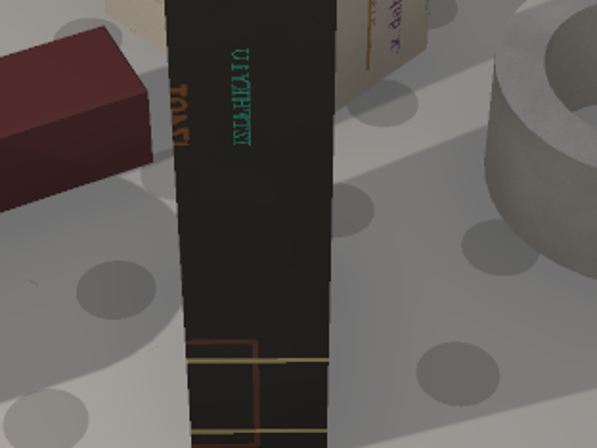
Give the depth of the box at [253, 106] relative to the camera. Round it. About 45 cm.
How far are the box at [253, 106] and the block at [2, 134] from each other? Round it. About 17 cm.
how far is it the spot at [592, 150] to the spot at [521, 100]
Round it. About 3 cm.
From where the camera sits, does the spot at [232, 337] lie nearer than the spot at [339, 278]? Yep.
Is distance camera to the block at [2, 134] smaller than 99 cm? Yep.
Compute the depth of the spot at [521, 100] in camera coordinates. Round it. About 59 cm.
Using depth, how far is the spot at [106, 144] from the spot at [339, 278]? Round it. About 9 cm.
How far is the spot at [592, 150] from where the picture was taken? Round it. About 57 cm.
